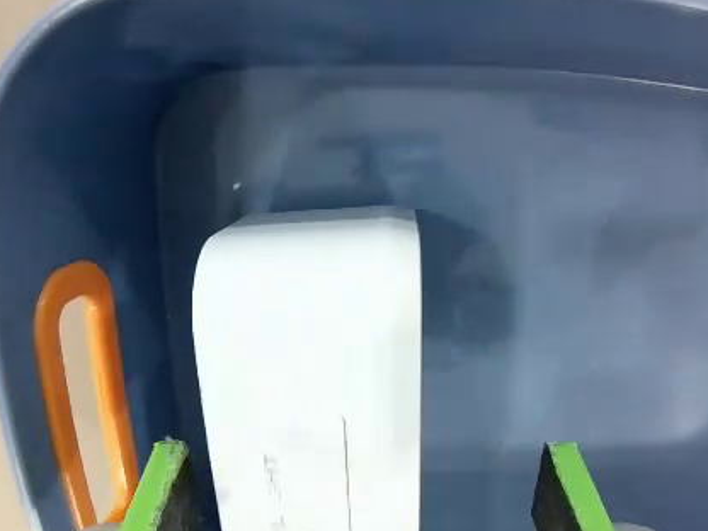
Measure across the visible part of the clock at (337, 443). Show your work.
Actual span ≈ 4.6 cm
Endpoints: (208, 443), (419, 443)
Apparent span = 419 - 208 = 211 px
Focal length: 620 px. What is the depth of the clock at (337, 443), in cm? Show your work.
Distance from the camera = focal length × actual span / apparent span = 620 × 4.6 / 211 = 13.5 cm
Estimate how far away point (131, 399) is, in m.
0.17
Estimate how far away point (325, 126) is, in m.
0.18
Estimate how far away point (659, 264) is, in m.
0.19
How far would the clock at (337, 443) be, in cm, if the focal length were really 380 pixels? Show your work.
Distance from the camera = focal length × actual span / apparent span = 380 × 4.6 / 211 = 8.3 cm
